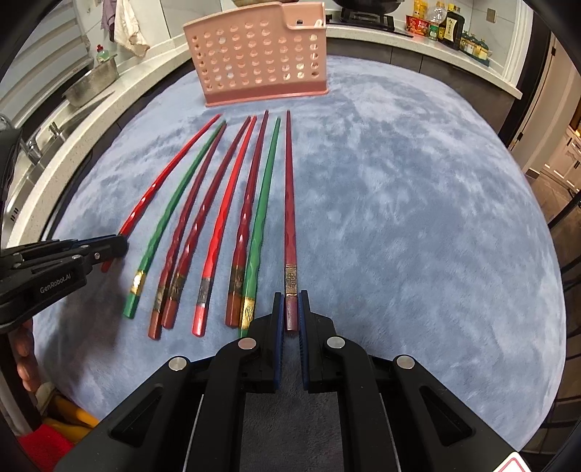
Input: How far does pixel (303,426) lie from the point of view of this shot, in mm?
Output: approx. 98 mm
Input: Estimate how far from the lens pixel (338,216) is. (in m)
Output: approx. 0.162 m
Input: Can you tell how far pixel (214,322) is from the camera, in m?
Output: approx. 0.134 m
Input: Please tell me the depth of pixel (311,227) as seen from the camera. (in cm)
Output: approx. 16.0 cm
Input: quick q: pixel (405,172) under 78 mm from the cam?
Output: no
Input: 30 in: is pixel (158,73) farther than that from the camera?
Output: no
